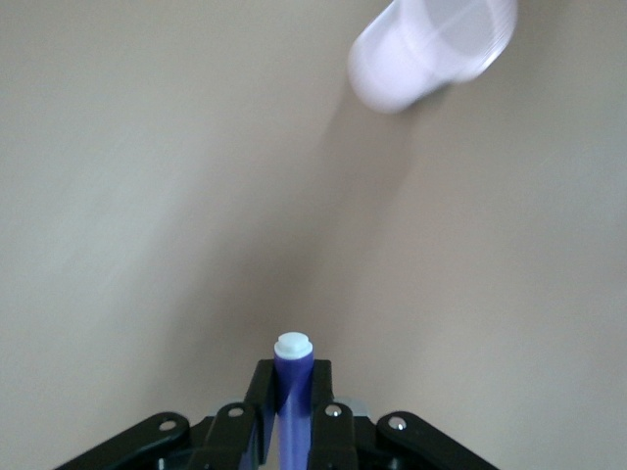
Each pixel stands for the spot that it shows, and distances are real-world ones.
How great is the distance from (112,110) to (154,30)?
2.73 inches

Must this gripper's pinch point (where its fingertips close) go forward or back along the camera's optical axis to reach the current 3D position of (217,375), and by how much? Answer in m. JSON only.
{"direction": "forward", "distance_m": 0.143}

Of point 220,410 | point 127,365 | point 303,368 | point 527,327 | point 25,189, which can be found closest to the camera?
point 220,410

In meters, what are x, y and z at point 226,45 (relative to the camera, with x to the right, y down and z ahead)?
(-0.072, -0.156, 0.304)

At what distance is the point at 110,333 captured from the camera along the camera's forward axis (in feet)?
0.917

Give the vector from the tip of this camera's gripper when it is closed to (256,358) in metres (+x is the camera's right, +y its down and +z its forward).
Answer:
(-0.040, 0.038, 0.153)

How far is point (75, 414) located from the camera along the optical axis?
10.74 inches

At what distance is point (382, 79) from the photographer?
326 mm

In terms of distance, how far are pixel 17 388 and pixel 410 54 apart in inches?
14.48

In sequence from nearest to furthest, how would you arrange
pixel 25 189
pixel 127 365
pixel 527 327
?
pixel 25 189 → pixel 127 365 → pixel 527 327

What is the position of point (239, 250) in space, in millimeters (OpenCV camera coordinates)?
(-63, 9, 311)

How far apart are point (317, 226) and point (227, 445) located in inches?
9.69

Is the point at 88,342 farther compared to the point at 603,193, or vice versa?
the point at 603,193

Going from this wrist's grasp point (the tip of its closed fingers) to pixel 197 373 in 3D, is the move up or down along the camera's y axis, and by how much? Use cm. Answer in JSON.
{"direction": "down", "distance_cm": 4.5}

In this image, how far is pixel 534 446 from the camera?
1.400ft

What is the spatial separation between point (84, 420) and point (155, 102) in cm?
24.2

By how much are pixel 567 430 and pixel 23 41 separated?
2.103 ft

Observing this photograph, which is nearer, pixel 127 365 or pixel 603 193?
pixel 127 365

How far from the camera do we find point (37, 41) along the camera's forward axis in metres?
0.261

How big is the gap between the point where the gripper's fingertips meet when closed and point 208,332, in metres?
0.159

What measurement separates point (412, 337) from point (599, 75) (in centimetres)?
38.7

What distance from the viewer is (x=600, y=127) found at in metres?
0.453

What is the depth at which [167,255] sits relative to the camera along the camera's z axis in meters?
0.292

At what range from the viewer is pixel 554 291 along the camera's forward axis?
1.418 ft

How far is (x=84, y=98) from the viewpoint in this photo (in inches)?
10.68

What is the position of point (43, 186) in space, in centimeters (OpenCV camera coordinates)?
(-19.1, -3.7, 26.4)
